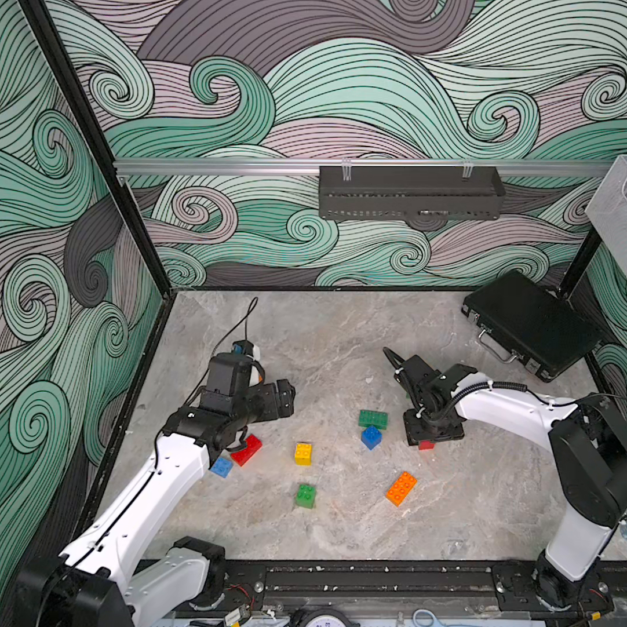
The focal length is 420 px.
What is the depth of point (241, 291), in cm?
124.2
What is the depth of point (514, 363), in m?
1.06
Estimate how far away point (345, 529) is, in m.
0.82
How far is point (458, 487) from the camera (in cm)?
86.9
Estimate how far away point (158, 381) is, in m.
1.04
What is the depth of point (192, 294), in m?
1.24
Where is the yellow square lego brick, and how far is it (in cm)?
(303, 452), 88.0 cm
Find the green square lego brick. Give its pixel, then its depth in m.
(305, 495), 0.821 m
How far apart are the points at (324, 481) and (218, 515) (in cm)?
21.9
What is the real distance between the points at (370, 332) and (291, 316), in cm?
22.8
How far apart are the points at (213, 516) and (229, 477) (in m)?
0.08
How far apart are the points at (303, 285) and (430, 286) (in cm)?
38.6
